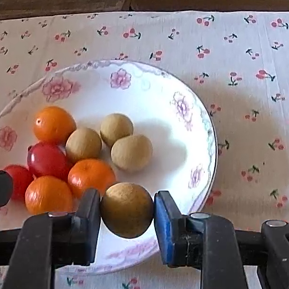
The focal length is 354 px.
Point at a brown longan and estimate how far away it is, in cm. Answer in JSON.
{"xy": [126, 210], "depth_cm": 13.4}
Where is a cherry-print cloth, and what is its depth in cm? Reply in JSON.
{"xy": [286, 91], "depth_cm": 29.9}
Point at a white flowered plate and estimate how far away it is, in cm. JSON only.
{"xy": [168, 100], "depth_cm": 29.0}
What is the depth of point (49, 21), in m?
0.422
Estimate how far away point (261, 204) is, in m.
0.241
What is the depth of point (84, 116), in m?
0.314
